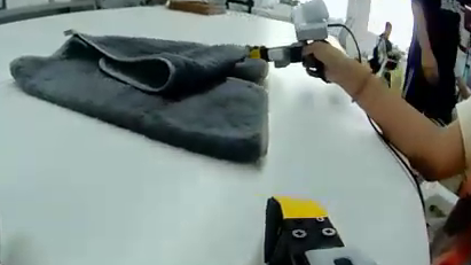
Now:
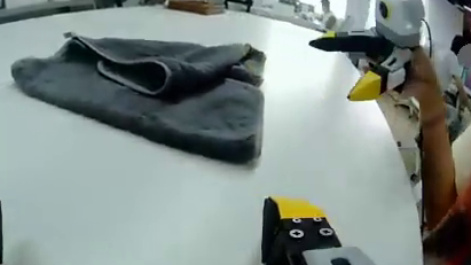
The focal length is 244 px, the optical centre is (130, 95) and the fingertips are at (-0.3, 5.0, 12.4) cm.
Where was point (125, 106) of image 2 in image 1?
[127, 104]
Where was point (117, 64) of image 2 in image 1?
[119, 62]
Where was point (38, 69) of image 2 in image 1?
[37, 67]
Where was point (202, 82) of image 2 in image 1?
[205, 78]
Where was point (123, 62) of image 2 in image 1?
[124, 60]
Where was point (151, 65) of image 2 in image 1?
[154, 63]
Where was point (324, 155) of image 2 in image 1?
[330, 154]
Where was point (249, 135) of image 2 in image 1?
[254, 134]
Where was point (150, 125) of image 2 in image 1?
[153, 124]
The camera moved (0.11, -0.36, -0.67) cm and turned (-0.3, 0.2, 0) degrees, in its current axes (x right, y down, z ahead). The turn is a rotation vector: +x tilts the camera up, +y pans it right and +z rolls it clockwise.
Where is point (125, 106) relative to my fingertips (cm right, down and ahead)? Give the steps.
In image 1: (127, 104)
Lens distortion: small
Without the rotation = (127, 104) rotated by (0.3, -0.2, 0) degrees = (126, 103)
Shift in y = 103 - 106 = -3 px, too small to triangulate
Estimated depth ≈ 26.0 cm
Right of the camera = (x - centre x) × depth / focal length = (125 - 130) × 26.0 / 244 = -0.5 cm
Down from the camera = (y - centre y) × depth / focal length = (106 - 95) × 26.0 / 244 = 1.2 cm
From the fingertips = (right, down, depth) - fingertips = (-0.5, 1.2, 26.0) - (-0.3, 5.0, 12.4) = (-0.2, -3.8, 13.6) cm
Would closing now pinch that exact spot? no
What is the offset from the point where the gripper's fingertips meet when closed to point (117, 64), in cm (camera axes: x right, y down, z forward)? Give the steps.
In image 1: (119, 62)
Lens distortion: small
Without the rotation = (119, 62) rotated by (0.3, -0.2, 0) degrees = (118, 61)
Shift in y = 61 - 64 = -3 px, too small to triangulate
Estimated depth ≈ 33.1 cm
Right of the camera = (x - centre x) × depth / focal length = (117 - 130) × 33.1 / 244 = -1.8 cm
Down from the camera = (y - centre y) × depth / focal length = (64 - 95) × 33.1 / 244 = -4.2 cm
From the fingertips = (right, down, depth) - fingertips = (-1.8, -4.2, 33.1) - (-0.3, 5.0, 12.4) = (-1.5, -9.2, 20.7) cm
Would closing now pinch that exact spot? no
